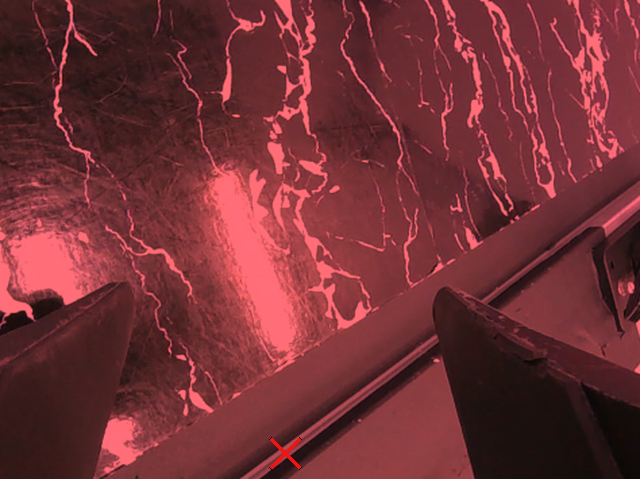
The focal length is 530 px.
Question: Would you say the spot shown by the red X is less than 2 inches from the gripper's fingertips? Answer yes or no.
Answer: no

